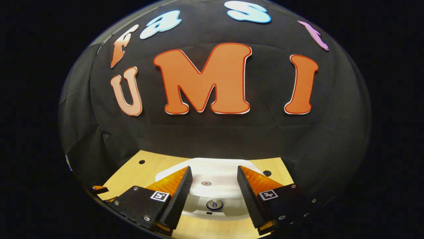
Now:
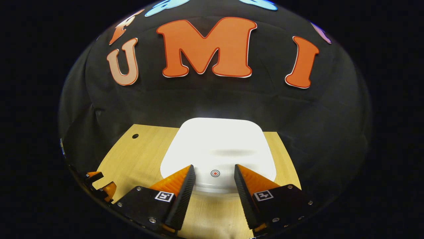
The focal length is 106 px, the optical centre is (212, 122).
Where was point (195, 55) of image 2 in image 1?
[194, 93]
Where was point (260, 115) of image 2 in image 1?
[261, 146]
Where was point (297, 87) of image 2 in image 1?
[297, 114]
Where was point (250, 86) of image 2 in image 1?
[249, 120]
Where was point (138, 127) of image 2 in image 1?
[144, 153]
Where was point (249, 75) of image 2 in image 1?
[248, 110]
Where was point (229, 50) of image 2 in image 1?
[226, 87]
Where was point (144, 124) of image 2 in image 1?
[150, 151]
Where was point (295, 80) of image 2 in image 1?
[295, 107]
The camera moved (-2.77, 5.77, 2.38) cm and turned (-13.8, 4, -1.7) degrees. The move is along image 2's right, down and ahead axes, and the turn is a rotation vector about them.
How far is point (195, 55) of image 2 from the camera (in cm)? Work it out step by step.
Same point in image 1: (194, 93)
Lens distortion: too large to triangulate
Depth by eye ≈ 28.7 cm
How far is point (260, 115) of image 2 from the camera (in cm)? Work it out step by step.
Same point in image 1: (261, 146)
Lens distortion: too large to triangulate
Depth by eye ≈ 48.5 cm
